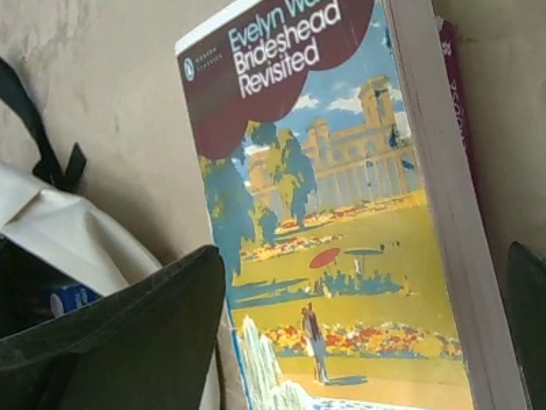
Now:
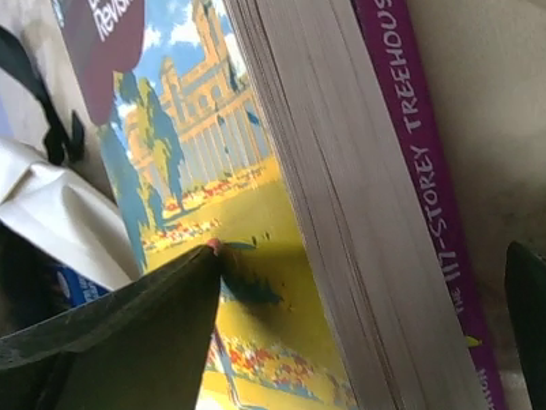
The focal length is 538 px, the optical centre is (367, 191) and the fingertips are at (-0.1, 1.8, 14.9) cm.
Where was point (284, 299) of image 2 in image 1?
[404, 287]
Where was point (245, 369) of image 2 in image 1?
[344, 348]
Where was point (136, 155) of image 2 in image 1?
[256, 185]
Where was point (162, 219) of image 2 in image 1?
[273, 235]
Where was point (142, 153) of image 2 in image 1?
[264, 183]
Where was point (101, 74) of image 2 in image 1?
[232, 121]
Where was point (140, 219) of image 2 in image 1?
[245, 235]
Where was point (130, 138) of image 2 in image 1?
[252, 171]
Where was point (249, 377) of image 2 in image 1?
[347, 354]
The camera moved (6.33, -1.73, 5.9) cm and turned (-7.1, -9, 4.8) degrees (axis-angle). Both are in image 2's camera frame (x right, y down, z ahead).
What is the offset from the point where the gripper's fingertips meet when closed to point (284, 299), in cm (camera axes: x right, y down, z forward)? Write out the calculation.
Match in image 1: (404, 287)
Lens distortion: small
Without the rotation = (404, 287) rotated by (7.1, 9, -4.8) degrees = (495, 214)
Shift in x = 495 − 284 = 211 px
Pixels from centre = 495 − 367 = 128 px
Depth = (focal length × move right − pixels from centre × move ahead) ÷ shift = (538 × 6.33 − 128 × 5.9) ÷ 211 = (3405.54 − 755.2) ÷ 211 = 2650.34 ÷ 211 = 12.6 cm
Right of the camera = (x − centre x) × depth ÷ focal length = (284 − 367) × 12.6 ÷ 538 = -1.9 cm
Down from the camera = (y − centre y) × depth ÷ focal length = (299 − 191) × 12.6 ÷ 538 = 2.5 cm
Offset = (right, down, depth) − fingertips = (-1.9, 2.5, 12.6) − (-0.1, 1.8, 14.9) = (-1.8, 0.7, -2.3) cm
Between the fingers? maybe
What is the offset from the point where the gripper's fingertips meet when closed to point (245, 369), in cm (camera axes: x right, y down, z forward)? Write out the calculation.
Match in image 1: (344, 348)
Lens distortion: small
Without the rotation = (344, 348) rotated by (7.1, 9, -4.8) degrees = (439, 276)
Shift in x = 439 − 245 = 194 px
Pixels from centre = 439 − 367 = 72 px
Depth = (focal length × move right − pixels from centre × move ahead) ÷ shift = (538 × 6.33 − 72 × 5.9) ÷ 194 = (3405.54 − 424.8) ÷ 194 = 2980.74 ÷ 194 = 15.4 cm
Right of the camera = (x − centre x) × depth ÷ focal length = (245 − 367) × 15.4 ÷ 538 = -3.5 cm
Down from the camera = (y − centre y) × depth ÷ focal length = (369 − 191) × 15.4 ÷ 538 = 5.1 cm
Offset = (right, down, depth) − fingertips = (-3.5, 5.1, 15.4) − (-0.1, 1.8, 14.9) = (-3.4, 3.3, 0.5) cm
Between the fingers? no
